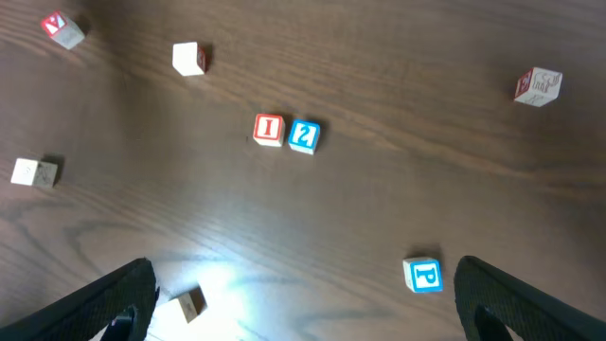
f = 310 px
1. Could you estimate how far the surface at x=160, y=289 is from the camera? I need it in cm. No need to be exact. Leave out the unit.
36
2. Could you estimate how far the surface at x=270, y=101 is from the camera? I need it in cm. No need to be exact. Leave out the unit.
39
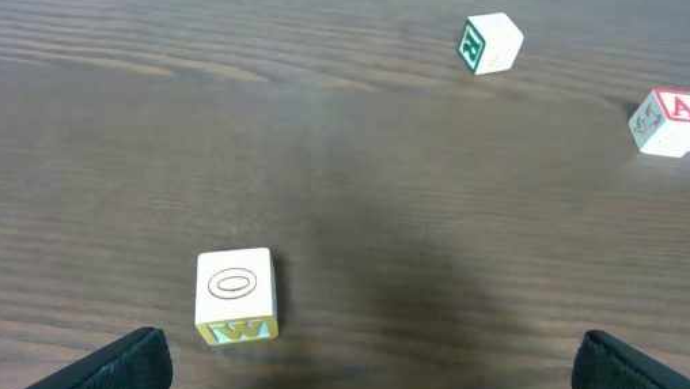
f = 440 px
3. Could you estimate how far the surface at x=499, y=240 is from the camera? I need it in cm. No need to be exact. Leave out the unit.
23
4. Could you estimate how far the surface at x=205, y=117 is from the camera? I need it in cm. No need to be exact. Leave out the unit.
27
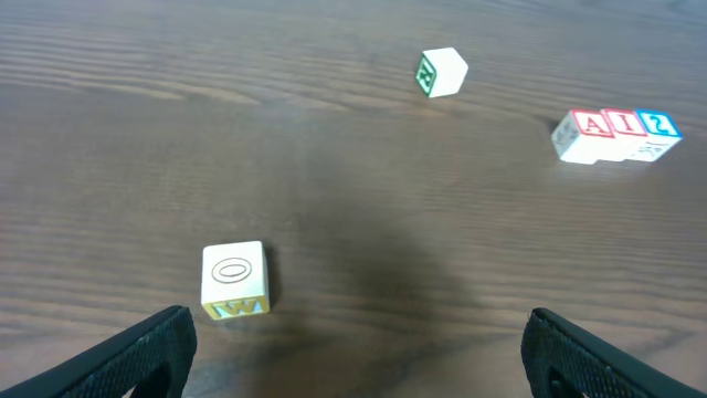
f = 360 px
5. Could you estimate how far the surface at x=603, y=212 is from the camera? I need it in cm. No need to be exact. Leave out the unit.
27
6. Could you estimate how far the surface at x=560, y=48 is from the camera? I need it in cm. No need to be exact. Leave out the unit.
40
